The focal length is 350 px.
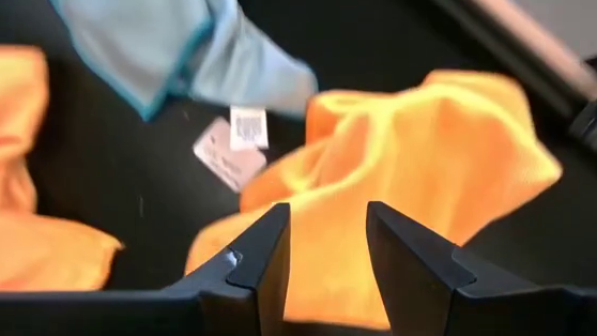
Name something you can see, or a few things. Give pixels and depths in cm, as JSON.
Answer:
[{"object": "white tag", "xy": [235, 140], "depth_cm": 23.7}, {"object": "orange towel", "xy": [393, 185], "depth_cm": 20.7}]

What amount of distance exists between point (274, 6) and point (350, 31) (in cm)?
6.0

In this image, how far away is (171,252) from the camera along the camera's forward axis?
0.279 m

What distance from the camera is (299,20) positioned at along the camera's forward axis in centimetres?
26.0

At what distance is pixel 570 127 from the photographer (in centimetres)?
23.0

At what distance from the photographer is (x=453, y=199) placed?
0.227m

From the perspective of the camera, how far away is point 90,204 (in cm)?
28.3

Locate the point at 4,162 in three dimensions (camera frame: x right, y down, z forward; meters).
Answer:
(-0.216, -0.004, 0.258)

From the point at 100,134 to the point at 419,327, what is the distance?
0.283 m

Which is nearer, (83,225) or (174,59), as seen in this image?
(174,59)

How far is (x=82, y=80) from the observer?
27.9 centimetres

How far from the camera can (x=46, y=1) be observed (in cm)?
27.9

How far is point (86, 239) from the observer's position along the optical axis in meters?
0.277

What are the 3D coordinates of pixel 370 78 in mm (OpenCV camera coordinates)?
(54, -67, 258)

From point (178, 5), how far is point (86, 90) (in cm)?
10.9

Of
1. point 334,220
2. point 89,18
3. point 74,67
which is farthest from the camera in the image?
point 74,67

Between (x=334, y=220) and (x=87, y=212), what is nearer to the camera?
(x=334, y=220)

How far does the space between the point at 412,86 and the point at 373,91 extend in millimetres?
28
